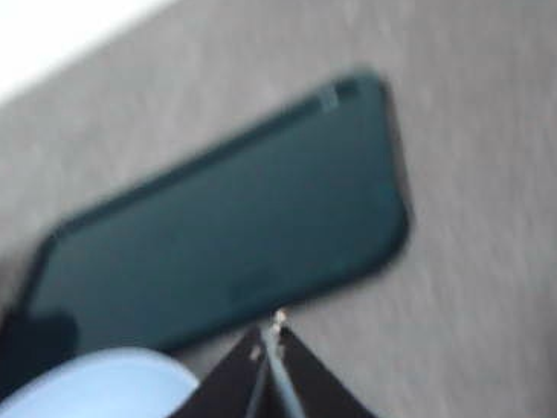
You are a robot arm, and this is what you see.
### Along the viewing direction, how far away is the point at (81, 347)?
(A) 9.6 inches (B) 14.5 inches (C) 21.8 inches
B

### What's the as-the-crow-flies distance from the point at (312, 220) to the point at (322, 281)?
(A) 0.5 inches (B) 0.9 inches (C) 1.6 inches (D) 2.8 inches
C

### How far does the camera sit from the point at (312, 220)?
(A) 7.7 inches (B) 4.6 inches (C) 12.8 inches
C

### Tell me how much more distant the point at (322, 281) is than the point at (531, 366).
(A) 2.8 inches (B) 1.8 inches (C) 7.1 inches (D) 4.5 inches
A

### What's the camera depth reading for the point at (354, 405)?
(A) 1.8 inches (B) 0.9 inches (C) 3.9 inches
C

### Camera distance of the point at (322, 203)?
(A) 13.0 inches (B) 6.8 inches
A

### If I drew a straight line from the point at (354, 405) to the point at (531, 366), how long would it be?
(A) 5.7 inches (B) 2.1 inches (C) 3.5 inches (D) 1.3 inches
A

